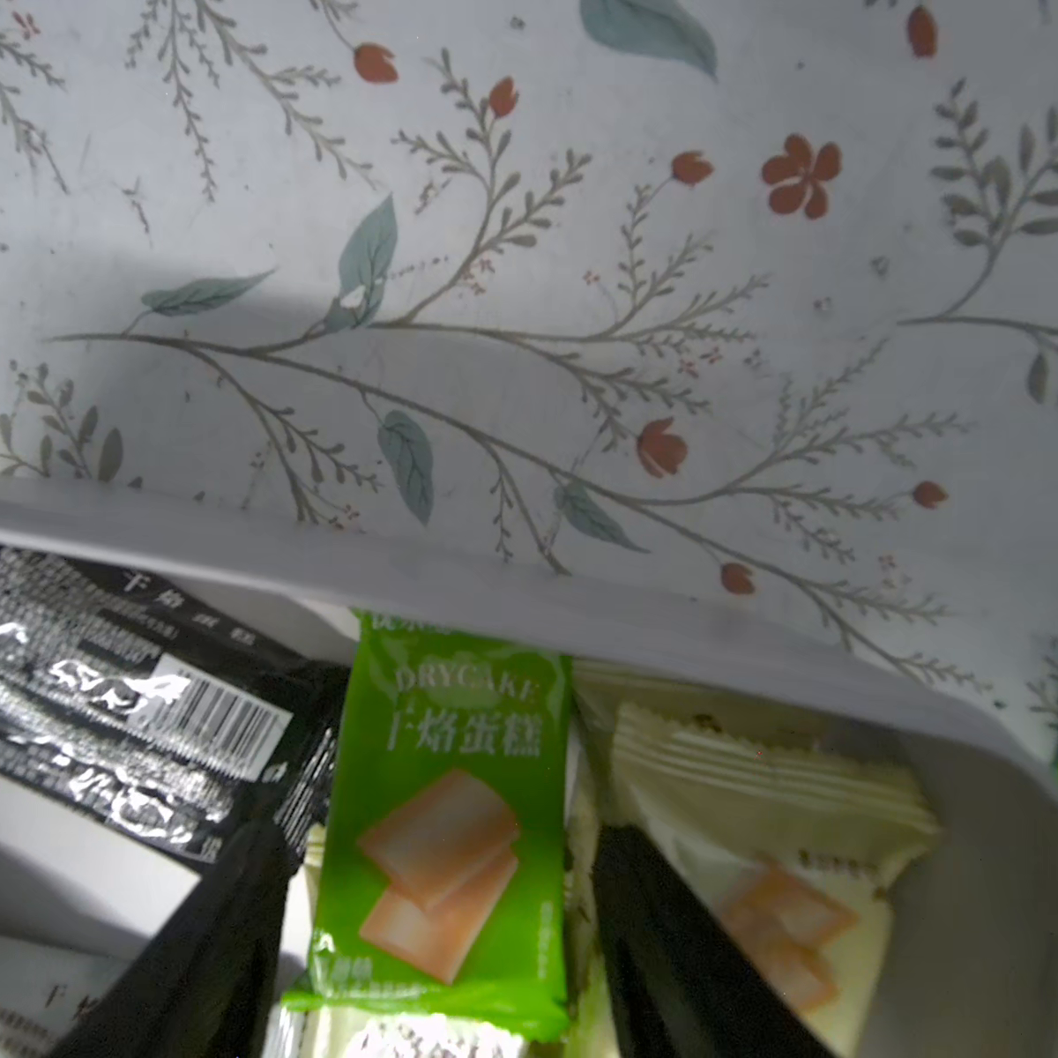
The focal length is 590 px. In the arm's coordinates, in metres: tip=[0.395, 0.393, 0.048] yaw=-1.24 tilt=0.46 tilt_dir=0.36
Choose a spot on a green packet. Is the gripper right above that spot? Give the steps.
Green packet: at (444, 733)
Spot straight below the gripper: (452, 823)
Error right in the picture ~ -0.001 m
Error up in the picture ~ 0.014 m
Picture right, in the arm's axes = (cos(yaw), sin(yaw)) = (cos(-1.24), sin(-1.24)) = (0.325, -0.946)
Picture up, in the arm's axes = (-sin(yaw), cos(yaw)) = (0.946, 0.325)
Move = error right * picture right + error up * picture up = -0.001 * (0.325, -0.946) + 0.014 * (0.946, 0.325) = (0.013, 0.005) m
Goal = tip + move = (0.395, 0.393) + (0.013, 0.005) = (0.408, 0.398) m
Length of the move = sqrt(0.013**2 + 0.005**2) = 0.014 m
Lined up (within 0.02 m)? 0.014 < 0.02, so yes
